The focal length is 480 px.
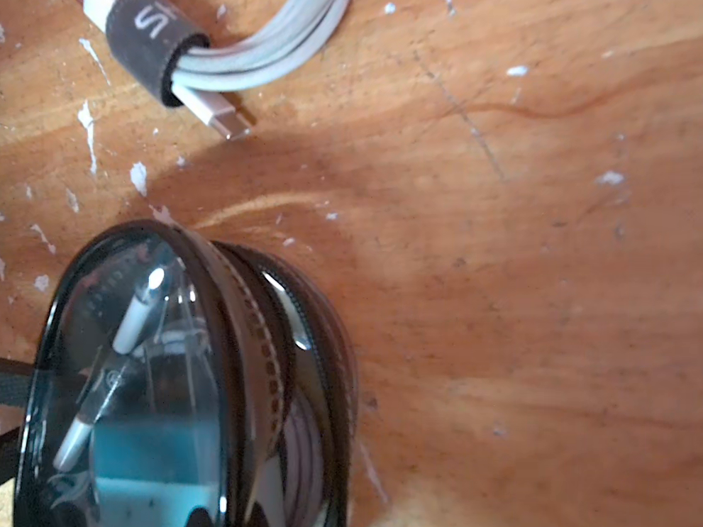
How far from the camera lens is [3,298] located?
0.146m

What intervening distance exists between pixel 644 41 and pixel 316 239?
0.241ft

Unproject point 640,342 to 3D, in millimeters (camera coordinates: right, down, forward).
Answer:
(53, 14, 110)

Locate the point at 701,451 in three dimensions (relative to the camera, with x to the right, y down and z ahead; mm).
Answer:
(62, 33, 109)

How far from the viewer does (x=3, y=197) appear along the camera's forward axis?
0.145m

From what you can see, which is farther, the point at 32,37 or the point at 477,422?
the point at 32,37

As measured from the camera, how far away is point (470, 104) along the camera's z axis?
4.55 inches

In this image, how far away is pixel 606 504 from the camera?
0.112m

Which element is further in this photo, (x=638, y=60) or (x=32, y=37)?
(x=32, y=37)

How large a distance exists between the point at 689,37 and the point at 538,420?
0.074 meters

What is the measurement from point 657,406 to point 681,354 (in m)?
0.010

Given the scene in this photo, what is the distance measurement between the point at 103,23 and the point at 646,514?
0.161 m

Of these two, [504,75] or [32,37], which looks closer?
[504,75]

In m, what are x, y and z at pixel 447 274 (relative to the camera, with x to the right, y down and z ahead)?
(0.020, 0.002, 0.117)

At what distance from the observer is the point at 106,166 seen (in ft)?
0.445

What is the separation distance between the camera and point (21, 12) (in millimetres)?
142

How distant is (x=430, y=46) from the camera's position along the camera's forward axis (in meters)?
0.117

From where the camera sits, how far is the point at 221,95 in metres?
0.121

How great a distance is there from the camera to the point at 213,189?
0.128 m

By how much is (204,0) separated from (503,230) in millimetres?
96

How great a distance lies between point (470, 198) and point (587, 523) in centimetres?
6.6
